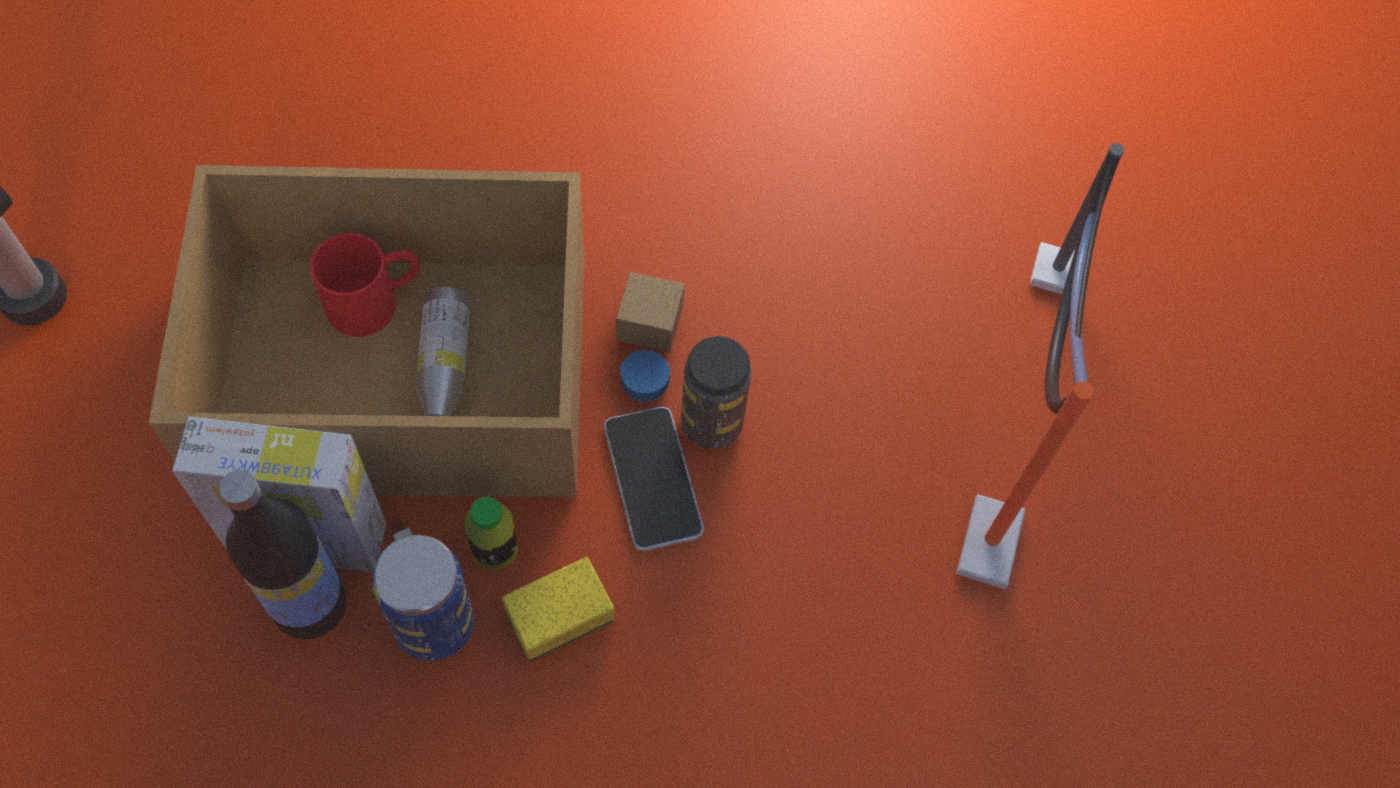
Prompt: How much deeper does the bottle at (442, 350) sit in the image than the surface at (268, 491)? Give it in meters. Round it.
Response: approx. 0.2 m

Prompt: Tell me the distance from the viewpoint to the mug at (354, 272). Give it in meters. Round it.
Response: approx. 1.6 m

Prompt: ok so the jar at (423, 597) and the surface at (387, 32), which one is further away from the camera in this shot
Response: the surface at (387, 32)

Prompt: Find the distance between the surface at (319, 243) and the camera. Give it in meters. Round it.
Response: approx. 1.6 m

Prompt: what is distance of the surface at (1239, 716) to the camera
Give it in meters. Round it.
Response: approx. 1.5 m

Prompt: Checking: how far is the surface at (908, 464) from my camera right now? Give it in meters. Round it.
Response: approx. 1.6 m

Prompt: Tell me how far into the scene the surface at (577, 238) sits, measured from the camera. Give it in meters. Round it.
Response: approx. 1.5 m

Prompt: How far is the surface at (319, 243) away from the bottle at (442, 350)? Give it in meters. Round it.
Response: approx. 0.2 m

